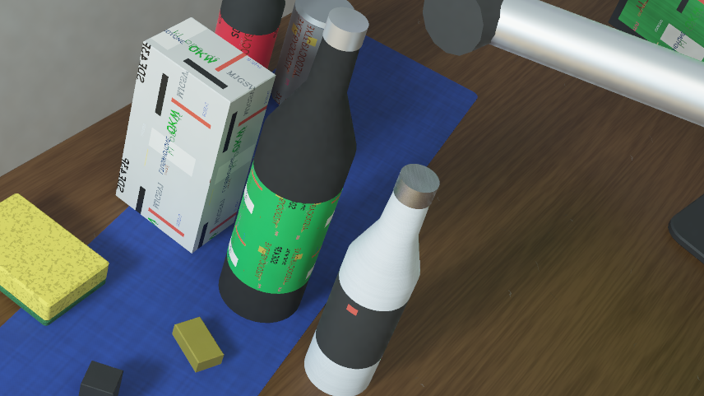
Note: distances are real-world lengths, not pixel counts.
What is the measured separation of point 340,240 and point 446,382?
0.582ft

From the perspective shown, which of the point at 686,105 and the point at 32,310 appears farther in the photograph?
the point at 32,310

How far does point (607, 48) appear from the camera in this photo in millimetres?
759

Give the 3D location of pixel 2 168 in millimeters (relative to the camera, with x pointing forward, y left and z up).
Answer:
(1619, 507, 43)

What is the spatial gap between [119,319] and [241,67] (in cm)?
23.5

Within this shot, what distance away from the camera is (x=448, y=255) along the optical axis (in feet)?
3.62

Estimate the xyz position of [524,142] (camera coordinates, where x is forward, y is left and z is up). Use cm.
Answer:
(126.9, -19.6, 6.3)

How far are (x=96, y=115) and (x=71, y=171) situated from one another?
72.7cm

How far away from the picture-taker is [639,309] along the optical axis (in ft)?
3.68

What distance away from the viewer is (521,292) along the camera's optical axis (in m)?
1.09

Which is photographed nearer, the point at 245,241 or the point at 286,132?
the point at 286,132

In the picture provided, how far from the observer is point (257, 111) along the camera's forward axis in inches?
37.19

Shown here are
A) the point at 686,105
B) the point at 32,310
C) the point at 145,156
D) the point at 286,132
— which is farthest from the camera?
the point at 145,156

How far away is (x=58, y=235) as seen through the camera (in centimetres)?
94.8

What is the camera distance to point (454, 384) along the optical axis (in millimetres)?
988

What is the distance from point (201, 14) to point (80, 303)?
0.98m

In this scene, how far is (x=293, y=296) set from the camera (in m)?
0.97
